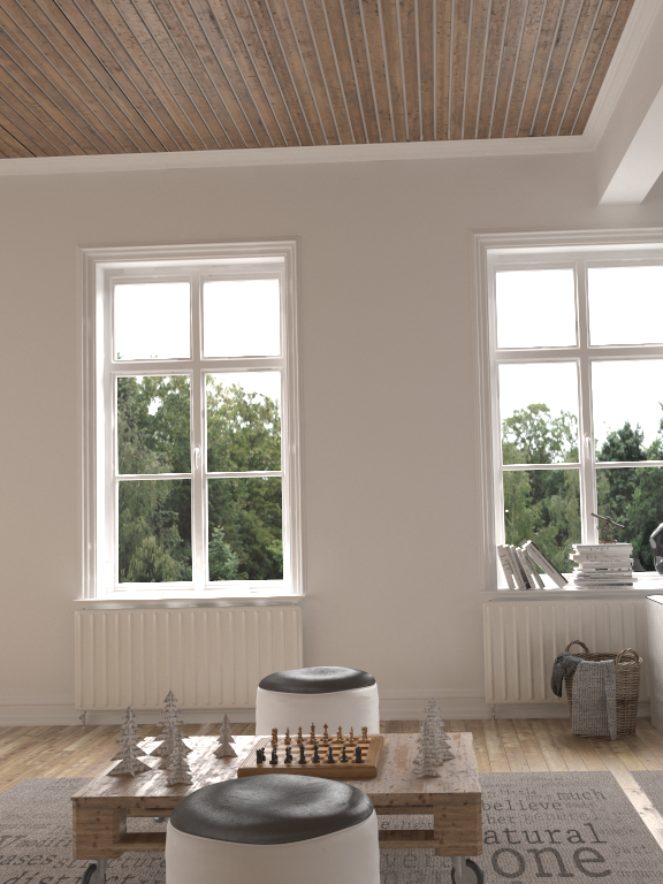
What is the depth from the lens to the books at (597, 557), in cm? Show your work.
Edges: (570, 558), (630, 556)
True size across the line of sight ~ 32.2 cm
Size in pixels = sqrt((630 - 570)**2 + (558 - 556)**2) = 60 px
Focal length ~ 1020 px
Depth = focal length * true size / size in pixels = 1020 * 32.2 / 60 = 547.4 cm
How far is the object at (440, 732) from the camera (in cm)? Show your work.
Edges: (428, 706), (447, 752)
True size across the line of sight ~ 16.9 cm
Size in pixels = sqrt((447 - 428)**2 + (752 - 706)**2) = 50 px
Depth = focal length * true size / size in pixels = 1020 * 16.9 / 50 = 344.8 cm
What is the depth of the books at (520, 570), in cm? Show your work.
Edges: (514, 546), (528, 589)
True size across the line of sight ~ 24.6 cm
Size in pixels = sqrt((528 - 514)**2 + (589 - 546)**2) = 45 px
Depth = focal length * true size / size in pixels = 1020 * 24.6 / 45 = 557.6 cm
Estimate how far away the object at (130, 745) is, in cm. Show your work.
Edges: (127, 706), (147, 770)
True size across the line of sight ~ 21.4 cm
Size in pixels = sqrt((147 - 127)**2 + (770 - 706)**2) = 67 px
Depth = focal length * true size / size in pixels = 1020 * 21.4 / 67 = 325.8 cm
